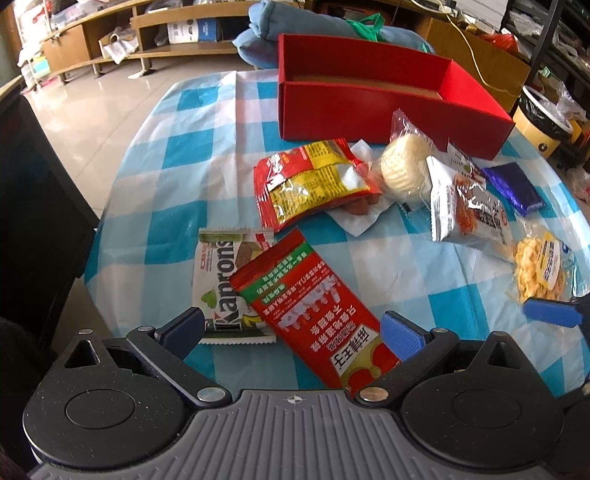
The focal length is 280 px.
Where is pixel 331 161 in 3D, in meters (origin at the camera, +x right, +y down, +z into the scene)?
(0.030, -0.072, 0.217)

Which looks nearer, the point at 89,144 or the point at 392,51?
the point at 392,51

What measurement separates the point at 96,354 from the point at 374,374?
159 millimetres

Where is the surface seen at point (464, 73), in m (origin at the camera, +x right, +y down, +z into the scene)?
(0.258, -0.267, 0.296)

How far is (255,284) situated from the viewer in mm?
173

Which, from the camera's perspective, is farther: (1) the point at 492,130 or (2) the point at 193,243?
(1) the point at 492,130

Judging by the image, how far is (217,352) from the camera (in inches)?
6.80

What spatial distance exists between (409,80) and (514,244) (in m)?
0.305

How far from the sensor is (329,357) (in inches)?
6.43

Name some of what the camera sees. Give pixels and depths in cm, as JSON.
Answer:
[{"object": "long red packet", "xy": [313, 314], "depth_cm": 17.2}]

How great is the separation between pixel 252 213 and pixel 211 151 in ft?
0.306

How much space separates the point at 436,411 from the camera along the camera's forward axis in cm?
4.9

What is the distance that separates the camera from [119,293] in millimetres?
184

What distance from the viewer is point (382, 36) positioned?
1.288 ft

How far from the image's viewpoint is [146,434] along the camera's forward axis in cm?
4.1

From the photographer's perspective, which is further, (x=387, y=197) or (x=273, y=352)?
(x=387, y=197)

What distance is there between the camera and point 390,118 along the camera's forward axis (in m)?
0.245

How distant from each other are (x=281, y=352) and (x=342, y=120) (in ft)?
0.709
